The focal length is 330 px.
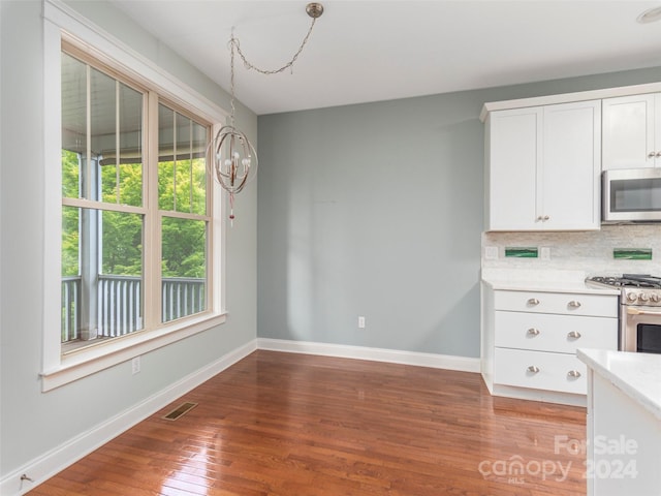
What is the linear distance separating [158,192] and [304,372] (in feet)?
6.87

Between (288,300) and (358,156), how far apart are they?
1.83 meters

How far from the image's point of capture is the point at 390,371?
3.30 metres

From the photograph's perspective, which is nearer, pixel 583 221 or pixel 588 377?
pixel 588 377

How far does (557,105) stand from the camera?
2791mm

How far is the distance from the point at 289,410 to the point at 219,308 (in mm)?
1300

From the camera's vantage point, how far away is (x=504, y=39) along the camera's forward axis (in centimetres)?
250

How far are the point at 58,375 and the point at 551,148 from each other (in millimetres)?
3833

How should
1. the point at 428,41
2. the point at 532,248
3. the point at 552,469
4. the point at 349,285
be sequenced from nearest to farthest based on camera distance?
the point at 552,469 → the point at 428,41 → the point at 532,248 → the point at 349,285

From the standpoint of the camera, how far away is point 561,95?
2754mm

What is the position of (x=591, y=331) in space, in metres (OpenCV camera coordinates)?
(2.00, 0.64, 2.54)

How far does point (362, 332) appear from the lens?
367 cm

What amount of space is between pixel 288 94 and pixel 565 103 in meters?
2.52

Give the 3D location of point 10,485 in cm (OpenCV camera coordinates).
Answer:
(-154, 115, 160)

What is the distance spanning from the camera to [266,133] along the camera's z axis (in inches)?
156

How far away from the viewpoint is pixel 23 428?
1660 millimetres

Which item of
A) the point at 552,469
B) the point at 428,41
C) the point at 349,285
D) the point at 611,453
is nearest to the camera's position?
the point at 611,453

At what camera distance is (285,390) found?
9.36ft

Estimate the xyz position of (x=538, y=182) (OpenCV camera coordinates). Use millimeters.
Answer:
(1791, -564, 2852)

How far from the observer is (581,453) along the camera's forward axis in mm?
2008

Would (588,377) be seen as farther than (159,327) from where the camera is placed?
No

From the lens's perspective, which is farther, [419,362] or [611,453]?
[419,362]

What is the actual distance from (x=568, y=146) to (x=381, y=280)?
206 cm
